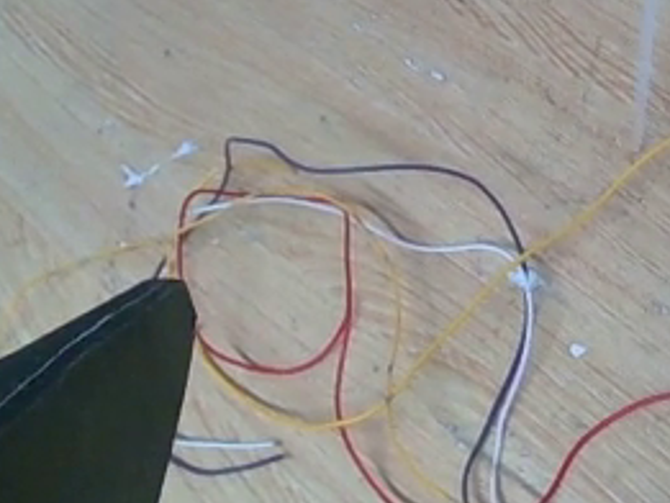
Camera-to-point x=332, y=242 range?
A) 43 cm B) 22 cm C) 11 cm D) 6 cm
Answer:
A) 43 cm
For this image, determine the depth of point x=622, y=121.
A) 39 cm B) 9 cm C) 19 cm D) 81 cm
Answer:
A) 39 cm
Of point x=252, y=57 and point x=263, y=391, which has the smaller depth?
A) point x=263, y=391 B) point x=252, y=57
Answer:
A) point x=263, y=391
i need the depth for point x=409, y=14
A) 45 cm B) 72 cm C) 29 cm D) 18 cm
Answer:
A) 45 cm
Say the depth of point x=237, y=329.
A) 43 cm B) 27 cm
Answer:
A) 43 cm
Depth to point x=378, y=391, please.
A) 39 cm B) 57 cm
Answer:
A) 39 cm
